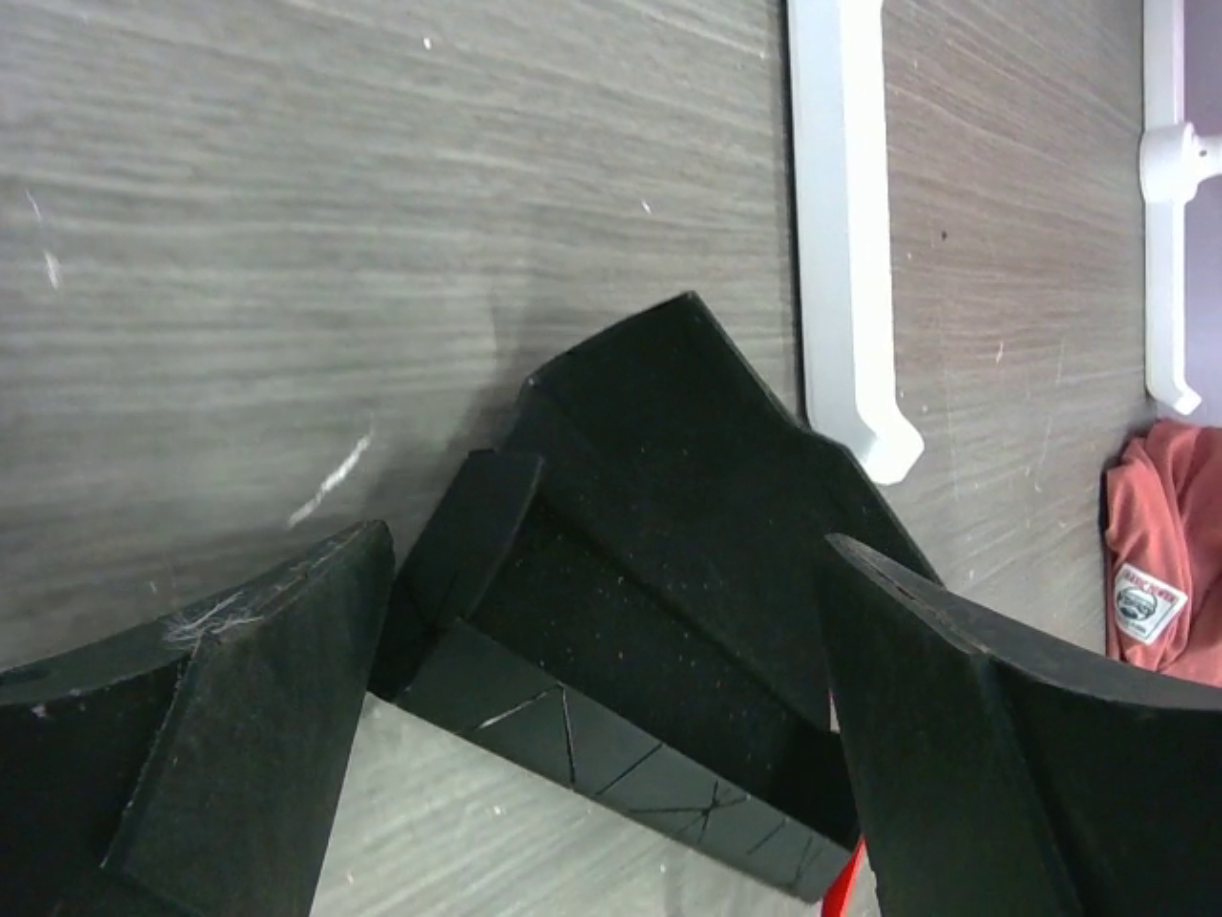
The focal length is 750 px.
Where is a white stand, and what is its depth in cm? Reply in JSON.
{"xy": [833, 33], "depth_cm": 23.1}
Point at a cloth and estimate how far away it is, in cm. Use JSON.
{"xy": [1165, 488], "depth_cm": 49.2}
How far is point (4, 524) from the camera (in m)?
0.111
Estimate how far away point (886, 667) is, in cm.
11.0
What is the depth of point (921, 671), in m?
0.098
